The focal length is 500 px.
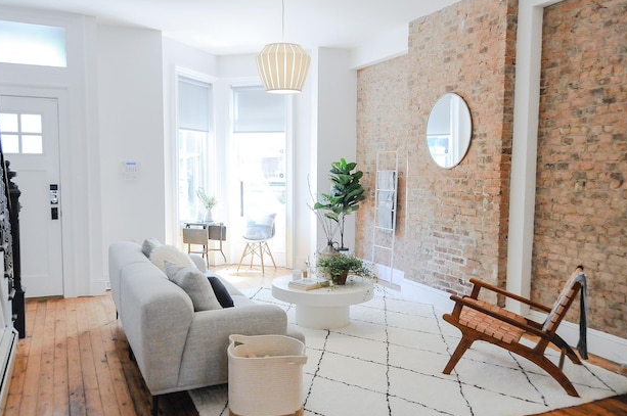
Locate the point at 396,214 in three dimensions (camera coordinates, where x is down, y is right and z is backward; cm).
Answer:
(7, 101, -605)

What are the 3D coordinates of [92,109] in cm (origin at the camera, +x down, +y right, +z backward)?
(-105, -235, -529)

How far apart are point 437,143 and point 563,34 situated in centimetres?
149

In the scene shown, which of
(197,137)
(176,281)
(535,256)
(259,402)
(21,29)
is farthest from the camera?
(197,137)

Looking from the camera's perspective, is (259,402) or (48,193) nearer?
(259,402)

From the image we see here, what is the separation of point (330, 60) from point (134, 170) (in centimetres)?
289

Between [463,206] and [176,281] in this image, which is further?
[463,206]

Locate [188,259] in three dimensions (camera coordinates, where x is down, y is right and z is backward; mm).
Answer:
(403, -984, -3912)

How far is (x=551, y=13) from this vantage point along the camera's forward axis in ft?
13.3

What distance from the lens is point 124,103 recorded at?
5.65 meters

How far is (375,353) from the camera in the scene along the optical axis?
3.76 m

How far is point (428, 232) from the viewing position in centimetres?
523

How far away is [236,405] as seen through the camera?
2.58 m

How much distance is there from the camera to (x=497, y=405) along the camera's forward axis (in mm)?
2928

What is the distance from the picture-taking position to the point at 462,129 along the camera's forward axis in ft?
15.4

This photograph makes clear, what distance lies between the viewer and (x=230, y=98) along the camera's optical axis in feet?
23.3

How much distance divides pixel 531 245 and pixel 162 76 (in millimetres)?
4377

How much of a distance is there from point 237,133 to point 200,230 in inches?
62.8

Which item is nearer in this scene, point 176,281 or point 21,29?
point 176,281

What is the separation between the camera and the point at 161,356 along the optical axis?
8.56ft

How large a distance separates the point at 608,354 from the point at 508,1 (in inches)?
114

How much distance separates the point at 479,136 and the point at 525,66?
0.70m

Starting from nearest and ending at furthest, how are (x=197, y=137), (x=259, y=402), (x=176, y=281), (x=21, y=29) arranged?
(x=259, y=402) → (x=176, y=281) → (x=21, y=29) → (x=197, y=137)
